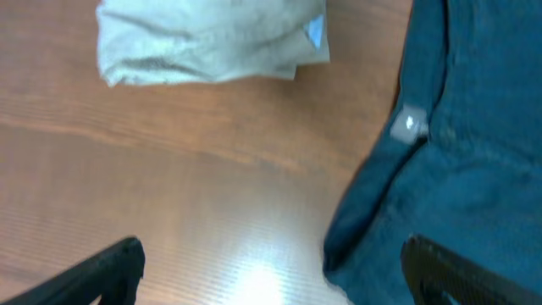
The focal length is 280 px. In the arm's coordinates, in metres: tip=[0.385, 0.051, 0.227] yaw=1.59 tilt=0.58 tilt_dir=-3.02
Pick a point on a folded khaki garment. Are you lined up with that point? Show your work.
Folded khaki garment: pixel (204, 42)
Spot straight below the gripper: (285, 204)
Error right in the image ≈ -0.096 m
Error up in the image ≈ 0.191 m
Image right, in the arm's axes = (cos(yaw), sin(yaw)) = (cos(1.59), sin(1.59)) = (-0.019, 1.000)
Image up, in the arm's axes = (-sin(yaw), cos(yaw)) = (-1.000, -0.019)
Move = error right × image right + error up × image up = -0.096 × (-0.019, 1.000) + 0.191 × (-1.000, -0.019) = (-0.189, -0.100) m
New position = tip + move = (0.385, 0.051) + (-0.189, -0.100) = (0.196, -0.049) m
Distance to move = √((-0.189)² + (-0.100)²) = 0.214 m
Lined up (within 0.02 m)? 0.214 ≥ 0.02, so no
